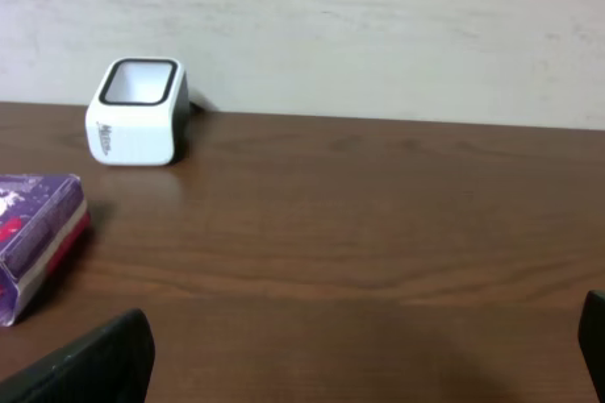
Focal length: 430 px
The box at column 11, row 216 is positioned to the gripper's left.
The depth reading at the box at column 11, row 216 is twenty-nine centimetres.
